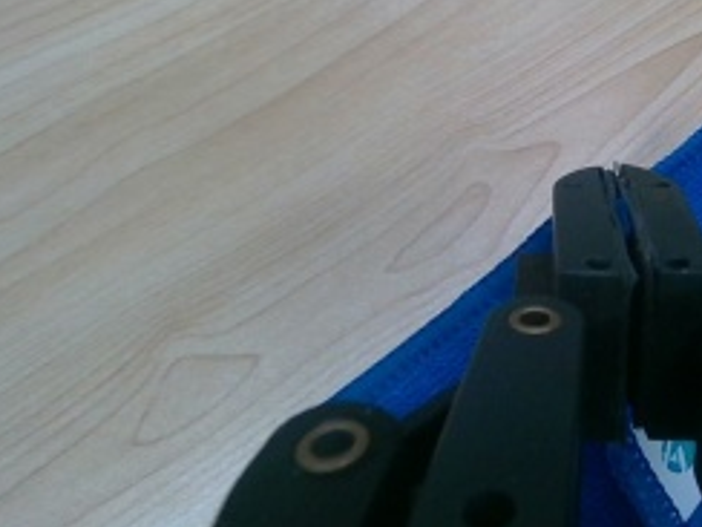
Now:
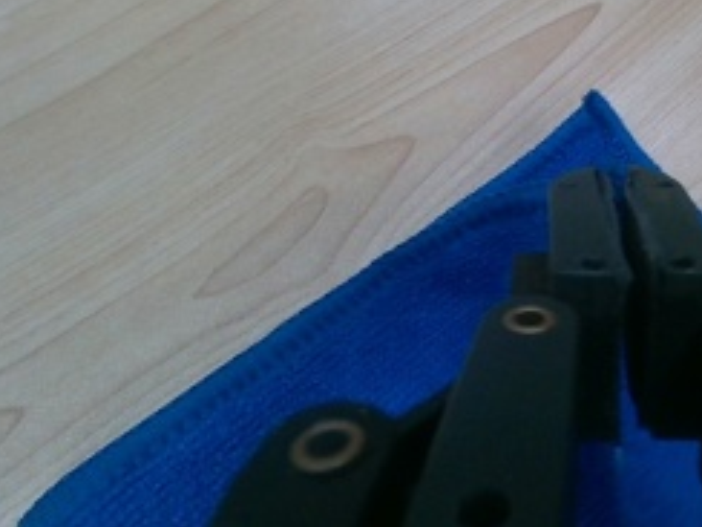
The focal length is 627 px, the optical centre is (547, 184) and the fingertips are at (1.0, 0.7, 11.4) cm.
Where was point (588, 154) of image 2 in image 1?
out of view
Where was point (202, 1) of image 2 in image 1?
[377, 24]
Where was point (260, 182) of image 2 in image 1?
[433, 178]
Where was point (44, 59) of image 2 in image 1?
[254, 70]
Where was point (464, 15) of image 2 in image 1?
[596, 39]
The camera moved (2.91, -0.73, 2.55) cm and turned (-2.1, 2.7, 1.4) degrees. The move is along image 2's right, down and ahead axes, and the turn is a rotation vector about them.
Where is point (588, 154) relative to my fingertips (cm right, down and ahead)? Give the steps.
In image 1: out of view, so can't triangulate
Depth by eye ≈ 16.7 cm
Right of the camera = (x − centre x) × depth / focal length = (588 − 547) × 16.7 / 627 = 1.1 cm
Down from the camera = (y − centre y) × depth / focal length = (154 − 184) × 16.7 / 627 = -0.8 cm
From the fingertips = (right, down, depth) − fingertips = (1.1, -0.8, 16.7) − (1.0, 0.7, 11.4) = (0.1, -1.5, 5.3) cm
Between the fingers? no
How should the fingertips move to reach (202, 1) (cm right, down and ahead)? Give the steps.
In image 1: (377, 24)
Lens distortion: small
Without the rotation = (377, 24) rotated by (2.1, -2.7, -1.4) degrees = (339, 1)
Parallax in x = 339 − 202 = 137 px
Pixels from centre = 339 − 547 = -208 px
Depth = (focal length × move right − pixels from centre × move ahead) / parallax = (627 × 2.91 − (-208) × 2.55) / 137 = (1824.57 − (-530.4)) / 137 = 2354.97 / 137 = 17.2 cm
Right of the camera ≈ -9.6 cm
Down from the camera ≈ -5.1 cm
From the fingertips = (right, down, depth) − fingertips = (-9.6, -5.1, 17.2) − (1.0, 0.7, 11.4) = (-10.6, -5.8, 5.8) cm
Between the fingers? no
